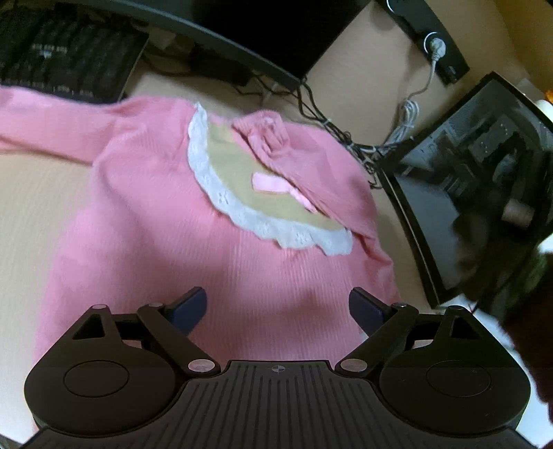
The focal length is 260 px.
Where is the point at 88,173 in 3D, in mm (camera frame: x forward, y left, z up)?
(166, 156, 46)

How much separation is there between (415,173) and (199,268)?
0.52 metres

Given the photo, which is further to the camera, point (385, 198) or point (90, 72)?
point (385, 198)

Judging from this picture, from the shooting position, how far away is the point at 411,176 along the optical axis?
1.719ft

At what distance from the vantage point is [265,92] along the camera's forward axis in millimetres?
401

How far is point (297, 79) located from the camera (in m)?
0.26

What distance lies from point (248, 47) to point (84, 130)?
18.4 cm

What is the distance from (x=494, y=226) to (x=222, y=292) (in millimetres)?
461

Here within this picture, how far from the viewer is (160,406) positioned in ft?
0.14

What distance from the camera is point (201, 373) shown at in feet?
0.19

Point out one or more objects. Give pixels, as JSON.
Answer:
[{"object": "bench", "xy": [31, 207]}]

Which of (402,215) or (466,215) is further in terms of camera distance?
(402,215)

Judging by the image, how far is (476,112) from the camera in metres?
0.39

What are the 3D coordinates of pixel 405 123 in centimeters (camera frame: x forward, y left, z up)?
(53.2, -30.6, 25.6)

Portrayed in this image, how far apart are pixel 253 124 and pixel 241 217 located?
0.13 m

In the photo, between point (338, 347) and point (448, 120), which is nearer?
point (338, 347)

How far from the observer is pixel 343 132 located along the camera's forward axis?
21.92 inches

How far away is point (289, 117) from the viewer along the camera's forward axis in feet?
1.50
